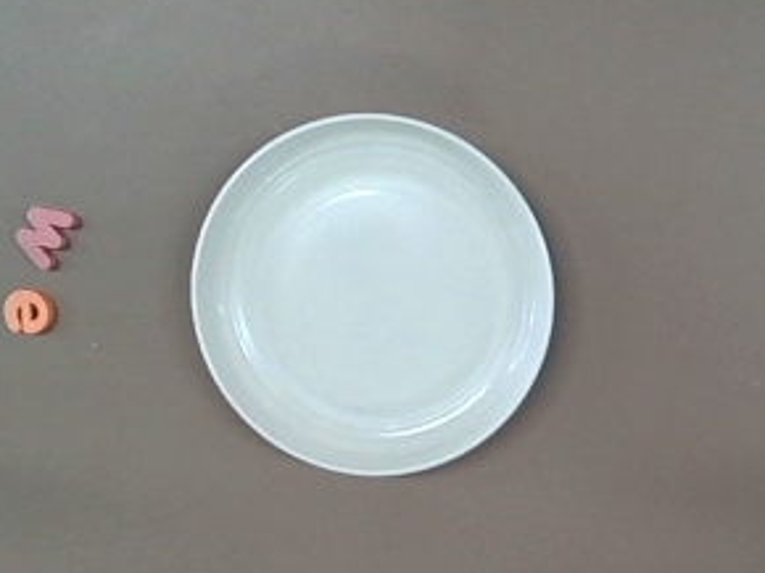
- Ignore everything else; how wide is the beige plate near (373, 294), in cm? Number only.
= 20.1
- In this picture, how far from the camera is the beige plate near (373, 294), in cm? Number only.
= 58.0
